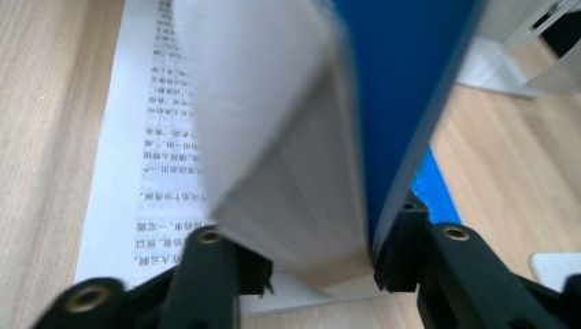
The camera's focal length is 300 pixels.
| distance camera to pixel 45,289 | 11 cm |
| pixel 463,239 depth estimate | 7 cm |
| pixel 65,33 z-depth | 16 cm |
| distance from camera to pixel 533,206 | 22 cm |
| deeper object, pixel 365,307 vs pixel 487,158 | pixel 487,158 |
